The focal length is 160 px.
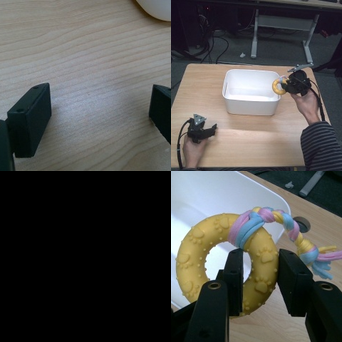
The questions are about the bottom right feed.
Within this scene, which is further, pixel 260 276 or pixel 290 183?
pixel 290 183

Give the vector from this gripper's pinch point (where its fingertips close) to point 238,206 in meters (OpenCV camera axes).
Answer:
(-0.035, -0.094, 0.160)

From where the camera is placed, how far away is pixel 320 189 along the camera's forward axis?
1411 millimetres

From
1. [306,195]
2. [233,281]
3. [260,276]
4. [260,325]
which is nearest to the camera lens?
[233,281]

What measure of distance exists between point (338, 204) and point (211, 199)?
135.2cm

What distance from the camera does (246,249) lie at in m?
0.100

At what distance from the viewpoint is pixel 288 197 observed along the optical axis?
42.2 centimetres

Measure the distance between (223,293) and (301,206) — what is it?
398 mm

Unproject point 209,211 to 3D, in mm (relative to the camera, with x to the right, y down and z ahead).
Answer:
(-105, -100, 336)

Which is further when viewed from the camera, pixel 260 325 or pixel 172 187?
pixel 172 187

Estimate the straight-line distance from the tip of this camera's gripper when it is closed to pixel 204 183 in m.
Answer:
0.238

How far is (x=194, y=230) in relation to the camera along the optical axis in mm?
96

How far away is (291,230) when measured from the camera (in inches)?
4.13

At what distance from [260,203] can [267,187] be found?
228 millimetres

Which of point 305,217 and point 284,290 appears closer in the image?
point 284,290

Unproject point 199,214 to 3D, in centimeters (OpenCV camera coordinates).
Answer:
(-12.9, -9.5, 34.5)

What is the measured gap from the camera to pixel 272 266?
0.095 m

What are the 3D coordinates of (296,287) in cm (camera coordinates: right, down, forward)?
(1.9, 1.5, 7.5)

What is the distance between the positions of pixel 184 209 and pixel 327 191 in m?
1.408

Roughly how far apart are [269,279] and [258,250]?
0.062 ft

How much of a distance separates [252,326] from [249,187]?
0.228m

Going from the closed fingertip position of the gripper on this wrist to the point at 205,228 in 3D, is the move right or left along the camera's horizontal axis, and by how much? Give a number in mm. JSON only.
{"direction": "left", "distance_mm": 35}

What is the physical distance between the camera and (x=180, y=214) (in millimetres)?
339

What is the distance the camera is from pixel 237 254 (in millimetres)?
94

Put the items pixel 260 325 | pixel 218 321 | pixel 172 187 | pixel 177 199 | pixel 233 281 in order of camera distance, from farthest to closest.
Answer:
pixel 177 199 → pixel 172 187 → pixel 260 325 → pixel 233 281 → pixel 218 321

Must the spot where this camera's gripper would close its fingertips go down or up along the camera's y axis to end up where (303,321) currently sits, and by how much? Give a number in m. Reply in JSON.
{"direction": "down", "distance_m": 0.112}

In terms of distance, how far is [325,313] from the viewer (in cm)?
5.9
